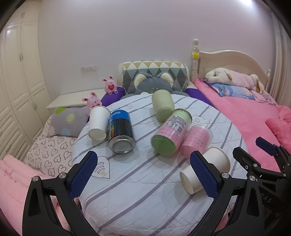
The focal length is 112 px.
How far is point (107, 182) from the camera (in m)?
0.199
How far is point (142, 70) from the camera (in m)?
1.036
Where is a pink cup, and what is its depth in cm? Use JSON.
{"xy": [197, 141], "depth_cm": 21.9}
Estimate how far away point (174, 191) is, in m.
0.179
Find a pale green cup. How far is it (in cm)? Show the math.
Position in the image: (162, 105)
Opposite edges: (153, 108), (174, 102)
Span in pixels = sqrt((174 - 153)^2 + (108 - 102)^2) = 22 px
Actual span ≈ 7.1 cm
Distance = focal length * actual span / span in pixels = 112 * 7.1 / 22 = 36.1 cm
